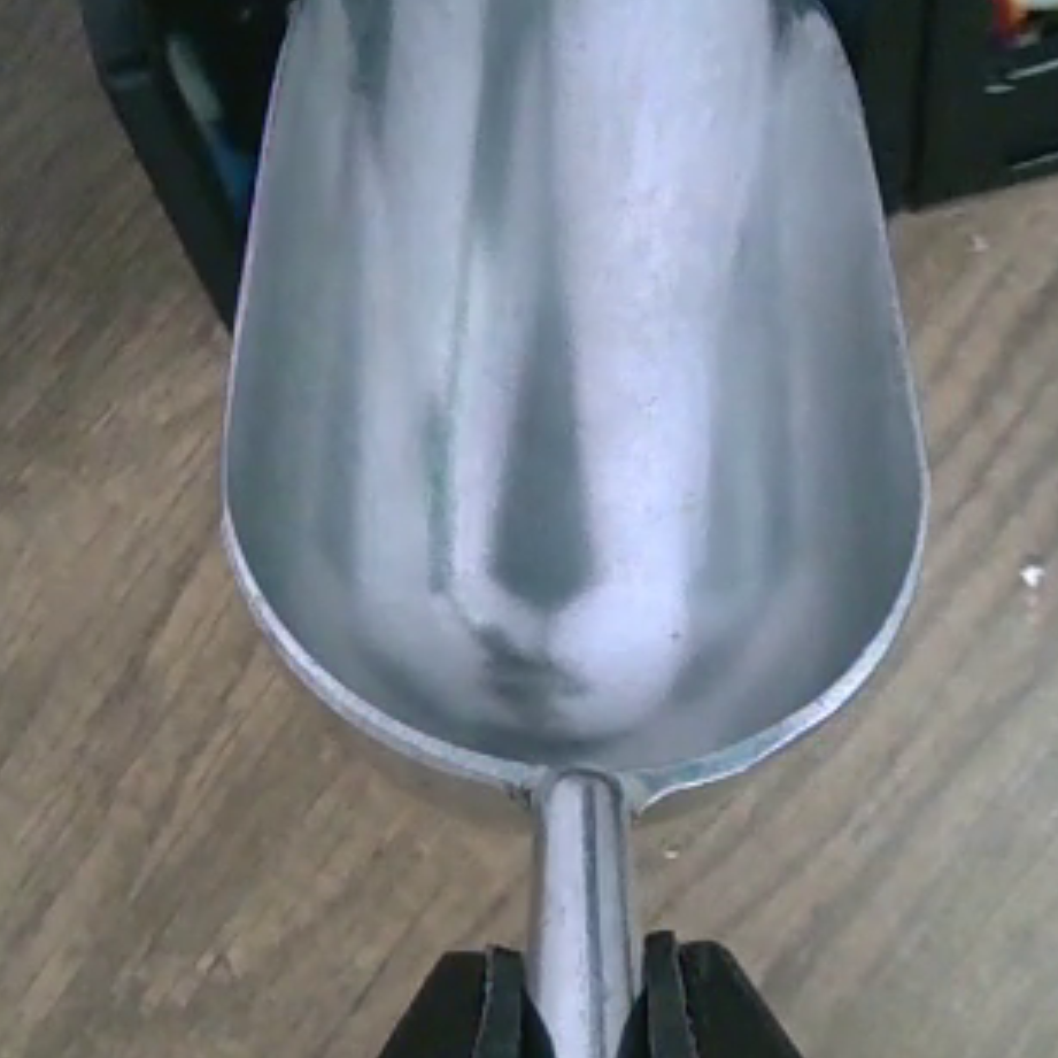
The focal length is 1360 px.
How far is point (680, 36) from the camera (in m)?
0.14
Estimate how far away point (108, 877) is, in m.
0.27
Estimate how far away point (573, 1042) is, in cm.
8.1
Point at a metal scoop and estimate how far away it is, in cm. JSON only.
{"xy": [577, 466], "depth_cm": 11.9}
